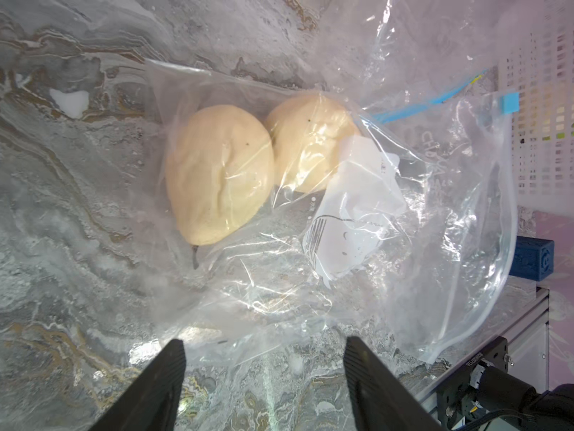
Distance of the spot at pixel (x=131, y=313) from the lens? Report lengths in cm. around 17.7 centimetres
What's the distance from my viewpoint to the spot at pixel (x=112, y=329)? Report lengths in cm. around 17.1 centimetres
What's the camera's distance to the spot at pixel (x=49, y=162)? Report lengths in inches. around 5.8 inches
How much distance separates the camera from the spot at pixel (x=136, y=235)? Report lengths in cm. around 17.5 centimetres
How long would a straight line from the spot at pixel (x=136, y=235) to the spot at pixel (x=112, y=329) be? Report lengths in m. around 0.068 metres
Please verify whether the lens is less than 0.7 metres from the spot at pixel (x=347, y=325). yep
